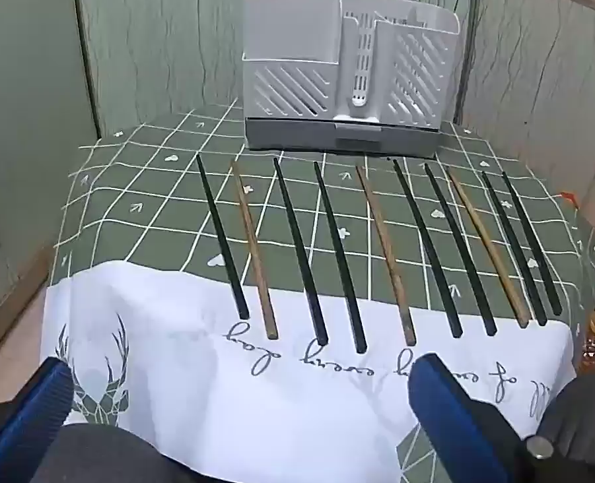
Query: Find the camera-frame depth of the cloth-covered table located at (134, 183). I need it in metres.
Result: 0.396
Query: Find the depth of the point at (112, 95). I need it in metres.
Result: 0.915
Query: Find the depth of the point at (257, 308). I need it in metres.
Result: 0.283
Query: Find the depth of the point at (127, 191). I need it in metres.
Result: 0.385
